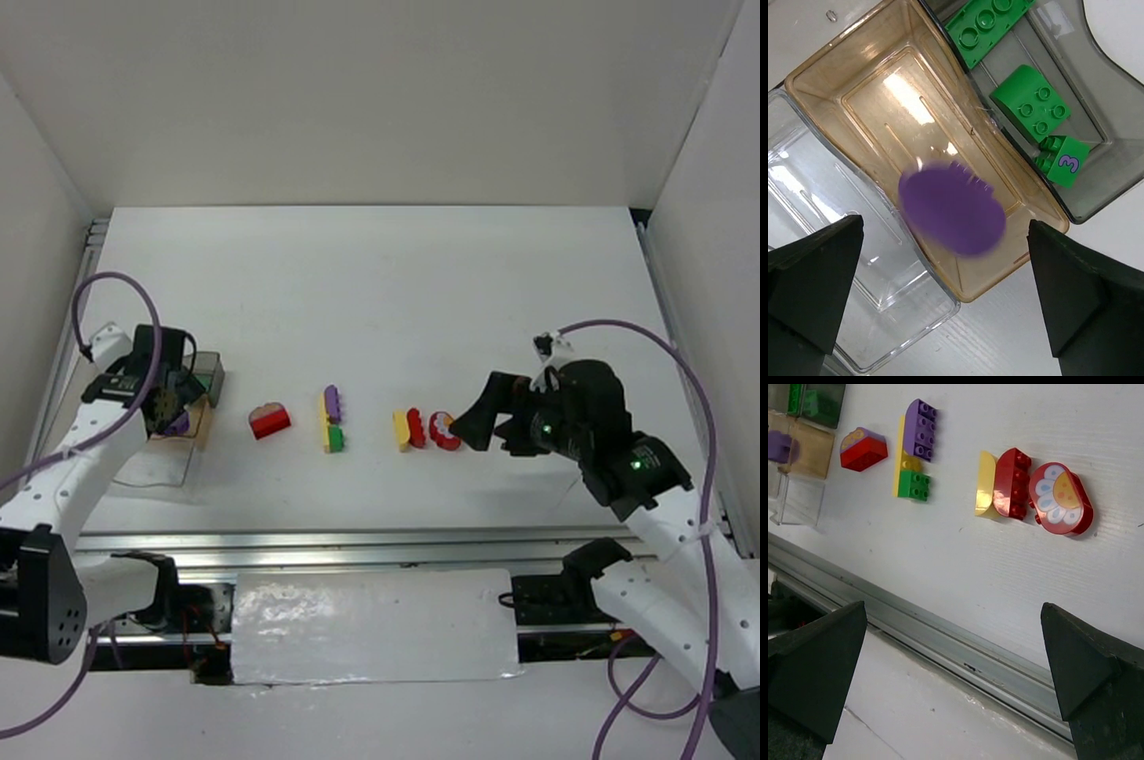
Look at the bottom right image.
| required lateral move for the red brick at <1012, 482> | right |
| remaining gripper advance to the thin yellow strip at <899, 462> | 24.8 centimeters |
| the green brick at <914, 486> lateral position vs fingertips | 5.4 centimeters left |
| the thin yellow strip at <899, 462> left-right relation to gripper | left |
